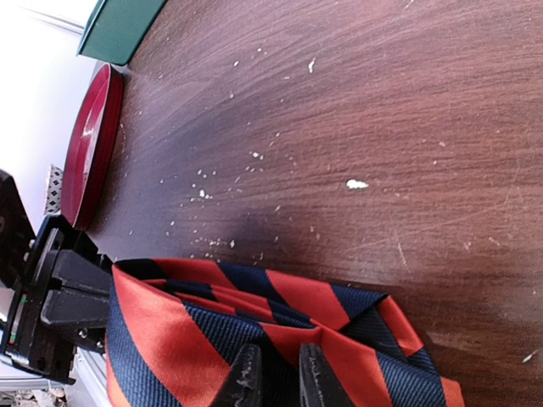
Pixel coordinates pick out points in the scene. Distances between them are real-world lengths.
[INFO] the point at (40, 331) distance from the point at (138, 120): 24 cm
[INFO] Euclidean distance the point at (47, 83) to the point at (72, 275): 77 cm
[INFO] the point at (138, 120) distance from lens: 28 cm
